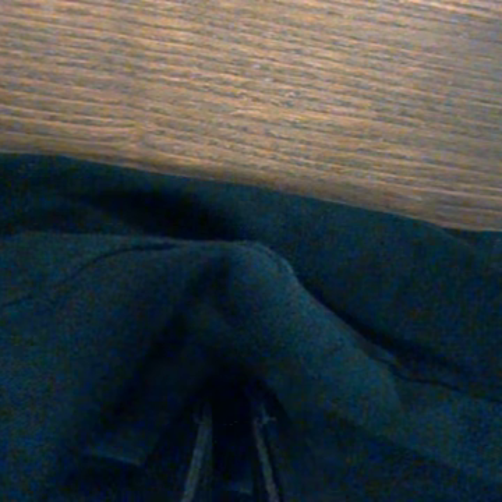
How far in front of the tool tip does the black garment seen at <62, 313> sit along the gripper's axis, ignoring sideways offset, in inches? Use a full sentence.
Depth-wise, along the approach, the black garment seen at <62, 313> lies in front of the fingers by 0.4in.
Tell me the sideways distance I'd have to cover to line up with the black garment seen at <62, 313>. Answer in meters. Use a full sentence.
Laterally, the black garment seen at <62, 313> lies away from the gripper tips by 0.036m to the left.
